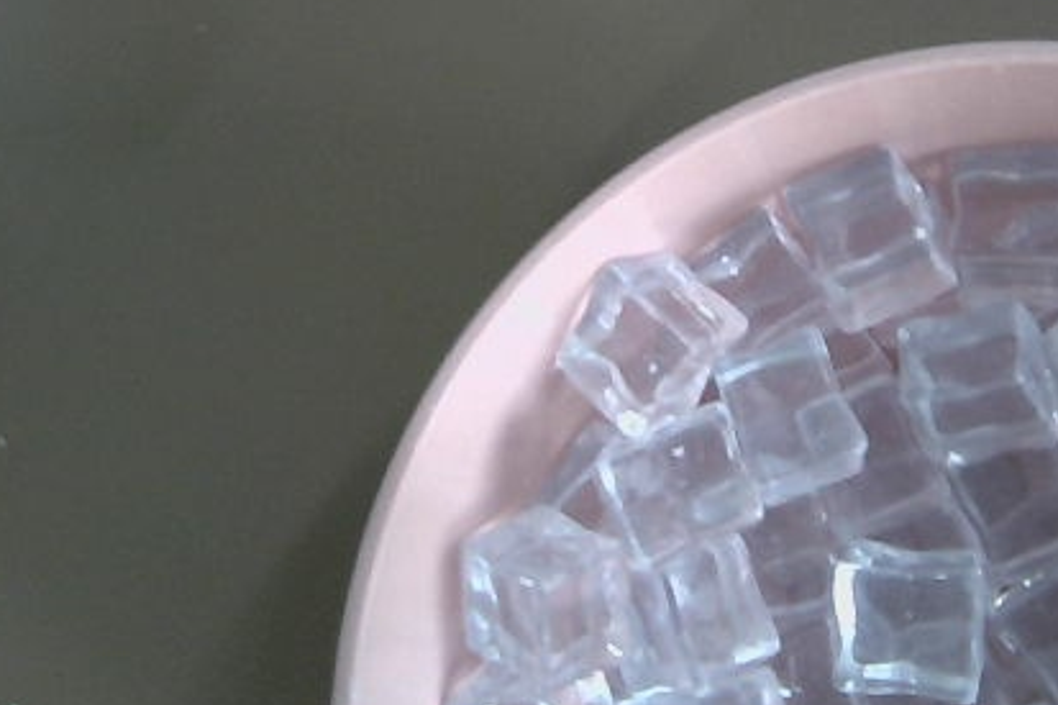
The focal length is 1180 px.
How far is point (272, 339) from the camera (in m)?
0.28
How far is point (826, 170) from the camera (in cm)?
20.8
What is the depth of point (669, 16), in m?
0.29
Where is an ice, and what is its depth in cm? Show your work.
Pixel: (649, 334)
Endpoints: (591, 400), (696, 280)
Apparent size = √((696 - 591)² + (400 - 280)²) = 159 px
True size ≈ 2.7 cm
Depth = focal length × true size / apparent size = 1180 × 2.7 / 159 = 20.0 cm
